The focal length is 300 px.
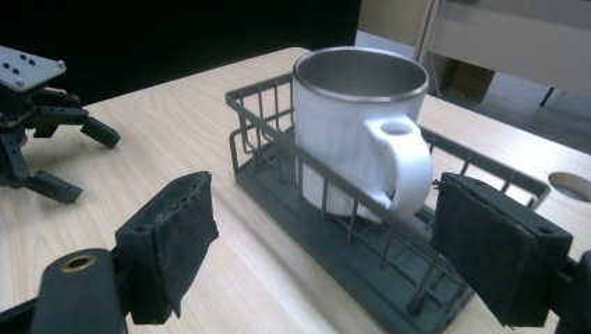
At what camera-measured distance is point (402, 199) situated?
15.9cm

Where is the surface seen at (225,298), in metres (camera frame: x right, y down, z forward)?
(-0.053, 0.101, 0.231)

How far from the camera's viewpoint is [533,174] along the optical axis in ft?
1.150

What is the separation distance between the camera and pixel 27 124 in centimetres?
30.6

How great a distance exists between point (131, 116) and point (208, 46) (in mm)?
603

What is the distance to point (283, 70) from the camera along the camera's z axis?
57.7cm

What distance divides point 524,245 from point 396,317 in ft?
0.546

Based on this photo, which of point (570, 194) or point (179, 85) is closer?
point (570, 194)

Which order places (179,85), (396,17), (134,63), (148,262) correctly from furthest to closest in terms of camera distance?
1. (396,17)
2. (134,63)
3. (179,85)
4. (148,262)

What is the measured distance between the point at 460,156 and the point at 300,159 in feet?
0.373

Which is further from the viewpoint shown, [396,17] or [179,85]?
[396,17]

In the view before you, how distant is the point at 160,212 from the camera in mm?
70

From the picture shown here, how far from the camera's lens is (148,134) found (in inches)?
15.81

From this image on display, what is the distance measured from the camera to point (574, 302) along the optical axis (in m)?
0.060

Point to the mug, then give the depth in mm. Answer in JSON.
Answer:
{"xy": [349, 131], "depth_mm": 177}

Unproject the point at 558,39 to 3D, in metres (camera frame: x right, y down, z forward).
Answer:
(1.091, -0.528, 1.249)

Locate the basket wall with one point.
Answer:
(258,105)

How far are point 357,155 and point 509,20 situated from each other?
1592mm

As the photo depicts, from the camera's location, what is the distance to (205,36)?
93.1cm
